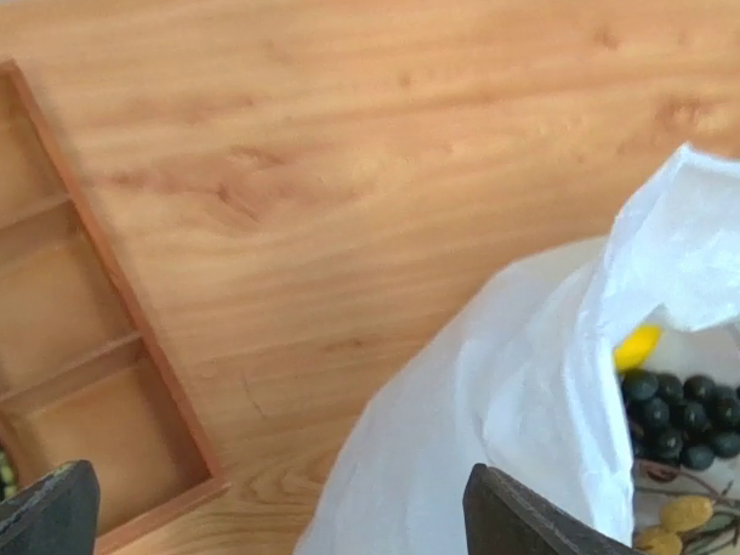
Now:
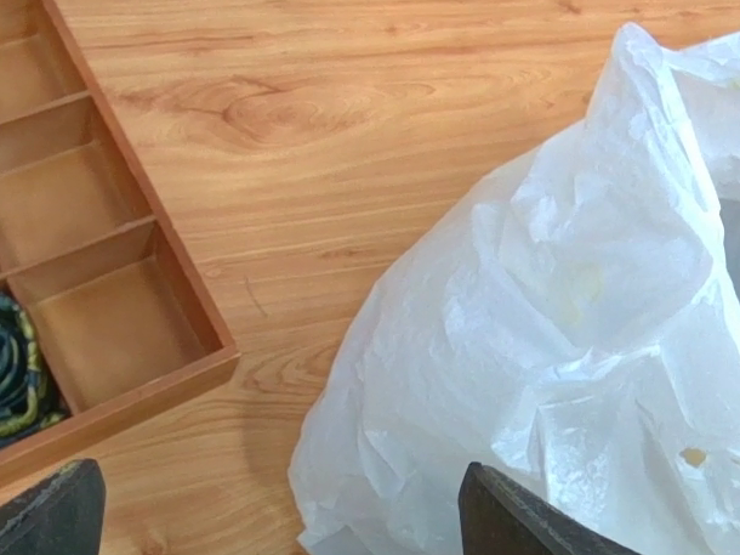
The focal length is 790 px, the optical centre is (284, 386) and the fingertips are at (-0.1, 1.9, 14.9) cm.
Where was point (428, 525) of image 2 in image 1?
out of view
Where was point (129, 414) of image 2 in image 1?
[116, 536]
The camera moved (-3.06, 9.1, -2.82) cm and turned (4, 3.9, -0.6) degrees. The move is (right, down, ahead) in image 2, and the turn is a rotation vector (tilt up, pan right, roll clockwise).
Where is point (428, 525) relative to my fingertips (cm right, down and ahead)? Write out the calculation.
Match in image 1: out of view, so can't triangulate
Estimated depth ≈ 35.6 cm
Right of the camera = (x − centre x) × depth / focal length = (428 − 284) × 35.6 / 790 = 6.5 cm
Down from the camera = (y − centre y) × depth / focal length = (525 − 386) × 35.6 / 790 = 6.3 cm
From the fingertips = (right, down, depth) − fingertips = (6.5, 6.3, 35.6) − (-0.1, 1.9, 14.9) = (6.6, 4.4, 20.7) cm
Between the fingers? no
